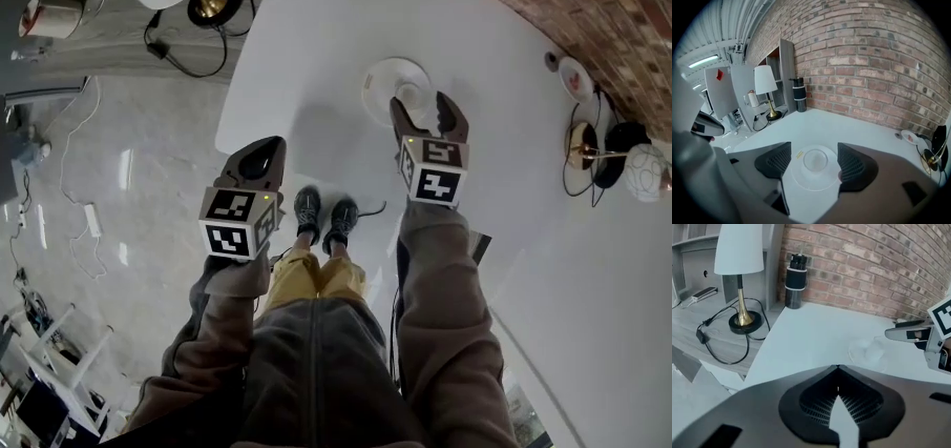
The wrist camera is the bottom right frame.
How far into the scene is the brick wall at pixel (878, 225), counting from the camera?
253 millimetres
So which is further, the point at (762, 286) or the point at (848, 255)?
The point at (762, 286)
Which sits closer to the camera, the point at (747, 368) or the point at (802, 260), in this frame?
The point at (747, 368)
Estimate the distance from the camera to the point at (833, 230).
321 millimetres
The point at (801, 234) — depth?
350 millimetres
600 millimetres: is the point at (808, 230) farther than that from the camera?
Nope
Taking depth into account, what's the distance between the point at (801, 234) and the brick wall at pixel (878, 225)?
396 millimetres
